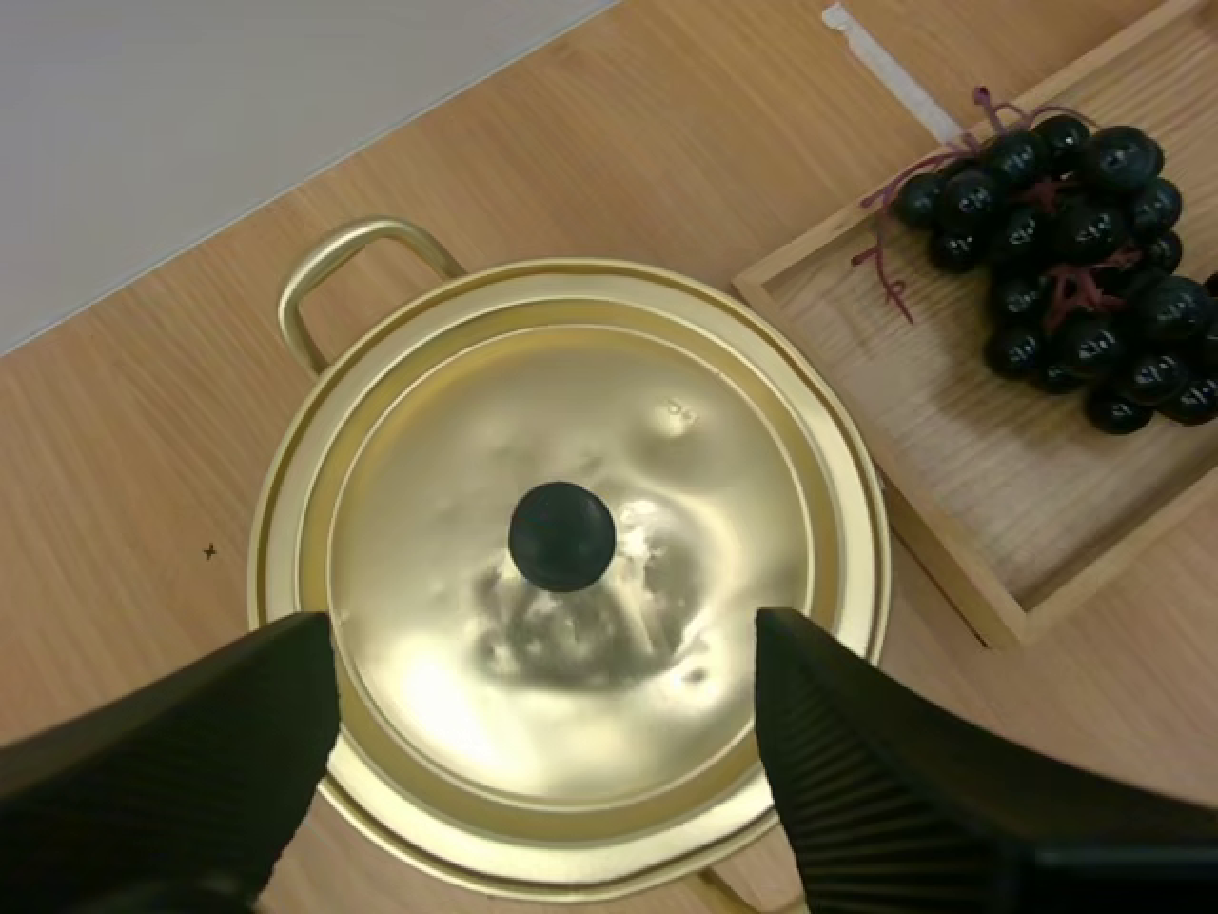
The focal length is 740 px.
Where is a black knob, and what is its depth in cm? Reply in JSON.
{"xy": [562, 536], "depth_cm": 17.1}
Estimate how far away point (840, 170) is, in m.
0.31
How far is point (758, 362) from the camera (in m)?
0.21
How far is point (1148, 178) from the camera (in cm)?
23.1
